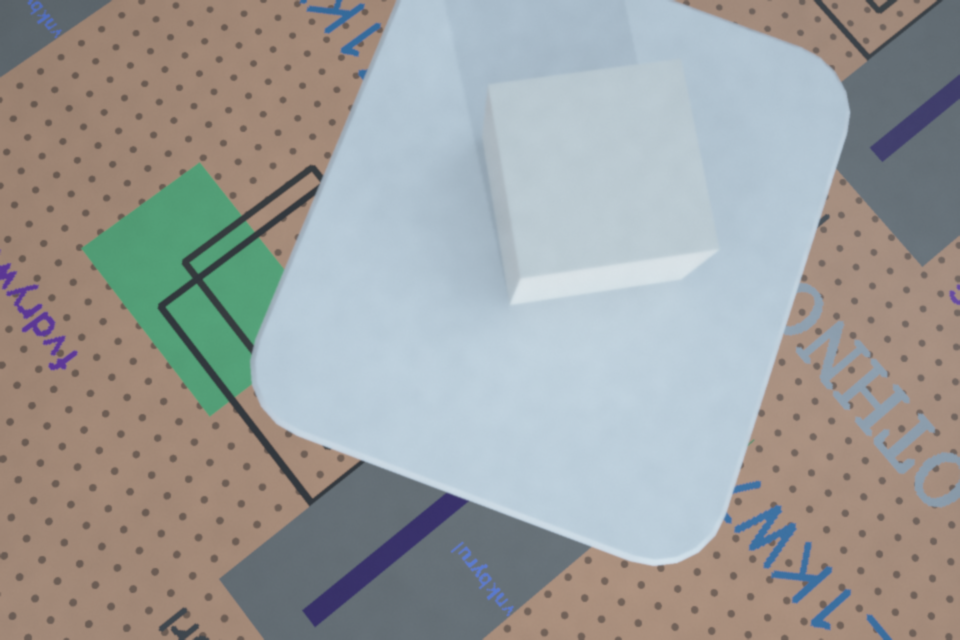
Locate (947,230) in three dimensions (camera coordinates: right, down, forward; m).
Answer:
(0.182, -0.035, 0.359)

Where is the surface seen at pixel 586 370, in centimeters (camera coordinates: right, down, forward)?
(1.7, 0.8, 14.9)

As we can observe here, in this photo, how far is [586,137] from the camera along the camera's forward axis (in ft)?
0.436

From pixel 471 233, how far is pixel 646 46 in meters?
0.045

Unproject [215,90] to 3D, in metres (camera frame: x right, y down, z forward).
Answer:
(-0.102, -0.089, 0.356)

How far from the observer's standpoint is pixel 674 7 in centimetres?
16.0

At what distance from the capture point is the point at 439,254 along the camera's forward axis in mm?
151

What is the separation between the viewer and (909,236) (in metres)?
0.358

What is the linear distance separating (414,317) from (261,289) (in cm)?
20.8

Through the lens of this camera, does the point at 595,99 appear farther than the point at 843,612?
No

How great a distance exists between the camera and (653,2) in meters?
0.160

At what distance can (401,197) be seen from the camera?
153mm

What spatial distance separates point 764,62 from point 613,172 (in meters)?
0.046

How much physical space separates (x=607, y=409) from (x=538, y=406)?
0.44 inches

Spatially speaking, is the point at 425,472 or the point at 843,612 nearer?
the point at 425,472

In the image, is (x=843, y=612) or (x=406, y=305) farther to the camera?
(x=843, y=612)

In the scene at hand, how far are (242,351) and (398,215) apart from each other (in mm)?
205

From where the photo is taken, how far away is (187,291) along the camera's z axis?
13.54 inches

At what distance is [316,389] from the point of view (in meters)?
0.147

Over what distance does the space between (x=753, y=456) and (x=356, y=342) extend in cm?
23.4

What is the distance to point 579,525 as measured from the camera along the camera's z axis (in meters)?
0.145
